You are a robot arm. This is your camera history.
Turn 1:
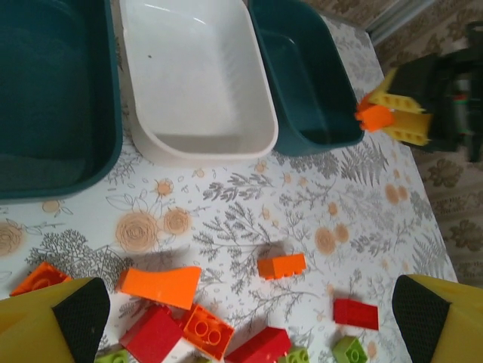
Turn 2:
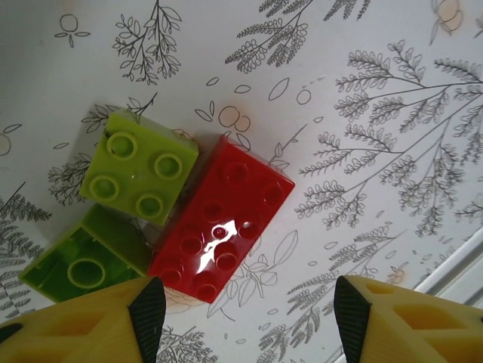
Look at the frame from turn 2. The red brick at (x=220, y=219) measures 3.2 centimeters across.
